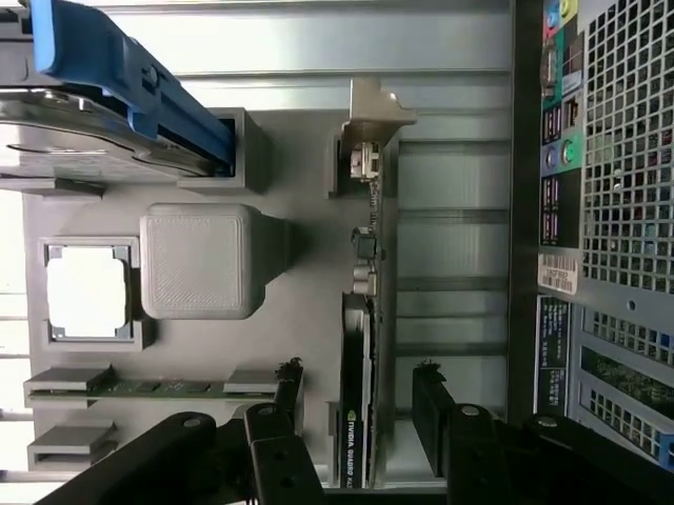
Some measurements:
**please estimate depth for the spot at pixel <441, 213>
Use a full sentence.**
Measured from the camera, the spot at pixel <441, 213> is 24.1 cm away.

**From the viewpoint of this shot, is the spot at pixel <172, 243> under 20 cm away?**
yep

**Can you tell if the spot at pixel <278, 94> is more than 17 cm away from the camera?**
yep

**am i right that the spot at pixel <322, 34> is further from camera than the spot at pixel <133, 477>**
yep

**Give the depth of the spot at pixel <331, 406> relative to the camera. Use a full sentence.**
The distance from the camera to the spot at pixel <331, 406> comes out to 24.1 cm.

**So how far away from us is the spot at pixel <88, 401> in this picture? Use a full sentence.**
Looking through the camera, the spot at pixel <88, 401> is about 22.2 cm away.

